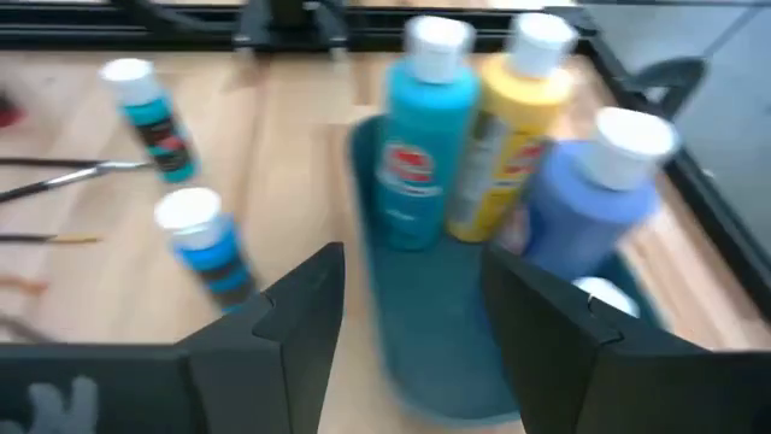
**Not the length, the width: how wide is the small blue paint bottle located at 127,72?
1: 0.7 in
2: 1.3 in**
2

**The small blue paint bottle located at 127,72 length?
1: 3.9 in
2: 6.8 in**
1

**What is the depth value of the white cap located at 440,36?
1: 2.8 in
2: 7.2 in
3: 4.5 in**
2

**Distance of the small blue paint bottle located at 127,72 relative to the white cap located at 440,36?
1: 8.5 in
2: 23.8 in
3: 14.2 in**
1

